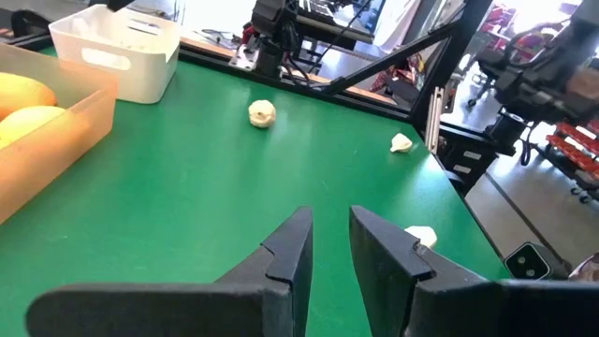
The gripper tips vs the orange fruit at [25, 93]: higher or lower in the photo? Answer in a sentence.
The gripper tips are lower in the photo.

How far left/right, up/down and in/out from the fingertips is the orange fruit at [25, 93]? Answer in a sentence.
The move is 29.7 centimeters left, 2.6 centimeters up and 22.3 centimeters forward.

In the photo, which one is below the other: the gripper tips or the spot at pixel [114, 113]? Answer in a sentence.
In the photo, the gripper tips are below the spot at pixel [114, 113].

